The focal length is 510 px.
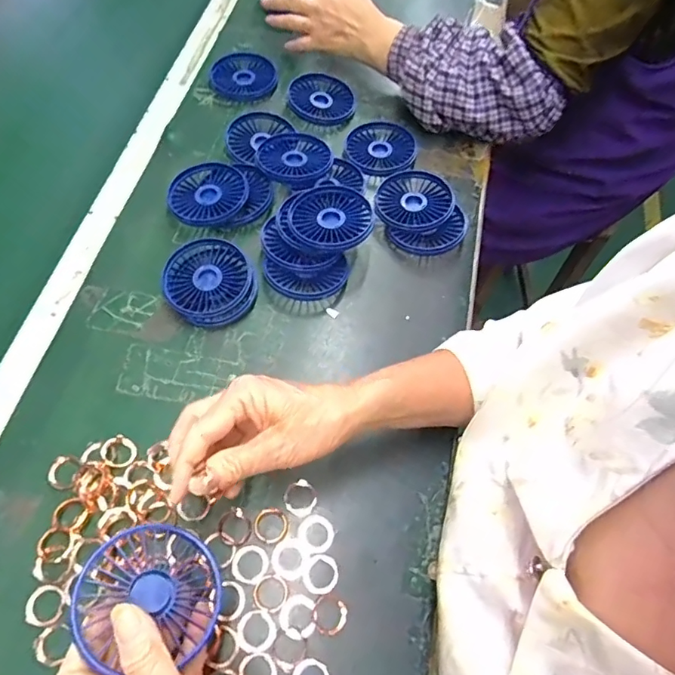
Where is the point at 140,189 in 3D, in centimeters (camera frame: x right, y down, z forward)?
(-22.4, -16.8, 57.6)

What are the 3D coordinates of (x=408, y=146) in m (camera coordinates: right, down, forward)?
(0.086, -0.233, 0.618)

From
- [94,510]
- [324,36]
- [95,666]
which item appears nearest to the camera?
[95,666]

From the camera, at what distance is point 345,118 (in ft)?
2.129

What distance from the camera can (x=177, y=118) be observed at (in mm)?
635

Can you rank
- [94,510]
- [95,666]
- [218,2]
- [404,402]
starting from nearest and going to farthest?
1. [95,666]
2. [404,402]
3. [94,510]
4. [218,2]

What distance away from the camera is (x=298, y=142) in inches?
23.78

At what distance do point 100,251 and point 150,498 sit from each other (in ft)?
0.896

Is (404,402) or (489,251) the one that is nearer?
(404,402)

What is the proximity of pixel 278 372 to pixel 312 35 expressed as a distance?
17.83 inches

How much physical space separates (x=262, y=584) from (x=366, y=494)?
11.1 centimetres

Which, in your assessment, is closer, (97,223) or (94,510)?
(94,510)

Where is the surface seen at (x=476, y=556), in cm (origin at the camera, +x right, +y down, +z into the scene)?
(8.9, 13.9, 32.2)

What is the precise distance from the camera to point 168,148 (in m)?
0.613

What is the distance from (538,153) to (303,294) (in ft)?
1.364

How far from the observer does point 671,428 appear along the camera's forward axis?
0.225 m

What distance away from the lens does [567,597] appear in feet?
0.768

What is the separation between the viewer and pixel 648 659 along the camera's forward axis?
0.200 m

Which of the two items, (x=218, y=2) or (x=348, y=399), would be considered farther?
(x=218, y=2)

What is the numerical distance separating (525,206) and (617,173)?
4.92 inches

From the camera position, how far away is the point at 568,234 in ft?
2.619

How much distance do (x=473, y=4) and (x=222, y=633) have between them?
0.891 metres

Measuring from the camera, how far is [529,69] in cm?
53.9
